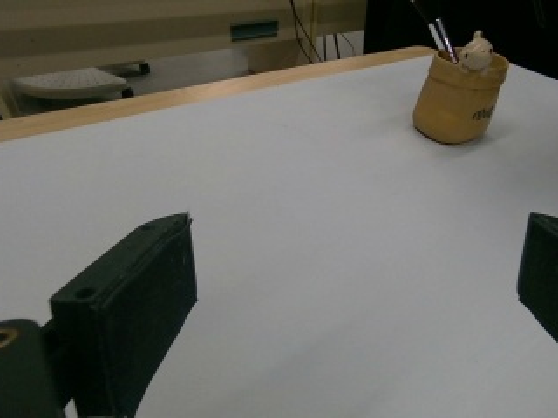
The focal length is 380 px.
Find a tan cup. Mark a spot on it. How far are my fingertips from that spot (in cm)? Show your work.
Where the fingertips would meet: at (350, 233), depth: about 11.4 cm
Tan cup: at (457, 100), depth: about 36.2 cm
Ahead = object depth - fingertip depth = 36.2 - 11.4 = 24.8 cm
Right of the fingertips: about 12.5 cm
Down from the fingertips: about -11.2 cm
Total distance = sqrt(ahead^2 + right^2 + down^2) = sqrt(24.8^2 + 12.5^2 + (-11.2)^2) = 29.9 cm
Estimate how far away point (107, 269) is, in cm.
6.8
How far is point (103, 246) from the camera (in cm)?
25.1
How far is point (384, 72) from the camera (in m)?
0.551
